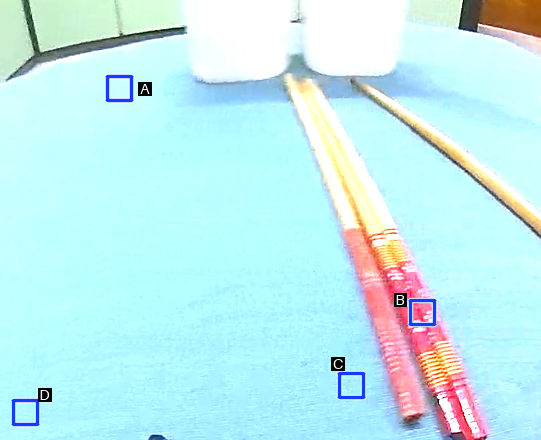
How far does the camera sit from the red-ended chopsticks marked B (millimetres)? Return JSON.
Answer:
{"result_mm": 140}
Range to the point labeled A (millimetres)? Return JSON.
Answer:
{"result_mm": 301}
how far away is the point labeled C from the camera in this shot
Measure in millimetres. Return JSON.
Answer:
{"result_mm": 126}
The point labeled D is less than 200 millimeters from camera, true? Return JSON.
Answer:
{"result": true}
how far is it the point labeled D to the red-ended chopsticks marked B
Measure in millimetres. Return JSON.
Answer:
{"result_mm": 133}
